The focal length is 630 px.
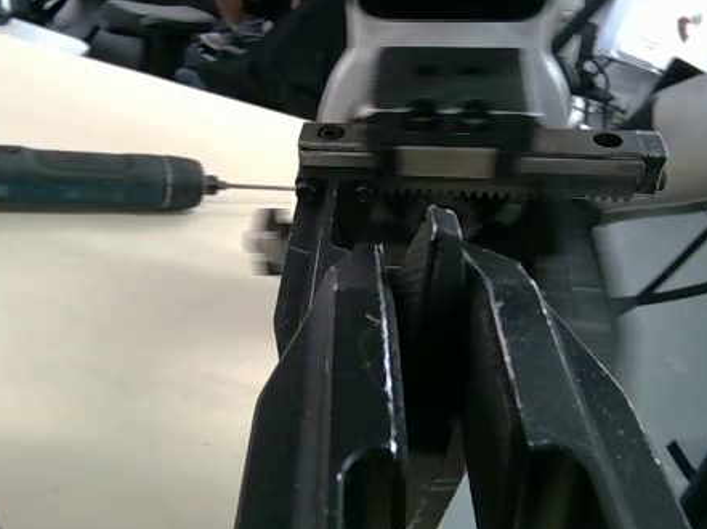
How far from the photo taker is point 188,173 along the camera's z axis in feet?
1.451

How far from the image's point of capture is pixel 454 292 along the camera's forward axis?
0.259 feet

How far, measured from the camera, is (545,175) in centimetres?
12.5

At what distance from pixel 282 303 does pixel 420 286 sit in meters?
0.052

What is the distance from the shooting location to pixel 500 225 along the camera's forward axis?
0.136m

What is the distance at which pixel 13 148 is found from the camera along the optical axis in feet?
1.263

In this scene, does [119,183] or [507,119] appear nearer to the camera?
[507,119]

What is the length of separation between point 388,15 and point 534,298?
92 mm

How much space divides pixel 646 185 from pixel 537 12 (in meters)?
0.045

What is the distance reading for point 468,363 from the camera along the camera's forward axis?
0.250 feet

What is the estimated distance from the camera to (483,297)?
0.248 ft

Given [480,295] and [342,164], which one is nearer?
[480,295]

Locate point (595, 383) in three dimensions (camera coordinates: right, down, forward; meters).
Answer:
(0.025, 0.012, 0.066)

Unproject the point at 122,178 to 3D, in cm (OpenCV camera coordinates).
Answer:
(-15.1, -5.6, 41.5)

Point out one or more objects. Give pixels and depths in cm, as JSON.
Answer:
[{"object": "electric screwdriver", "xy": [64, 178], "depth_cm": 39.1}]

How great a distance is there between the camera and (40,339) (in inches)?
12.39

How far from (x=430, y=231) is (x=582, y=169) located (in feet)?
0.182

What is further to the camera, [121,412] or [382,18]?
[121,412]
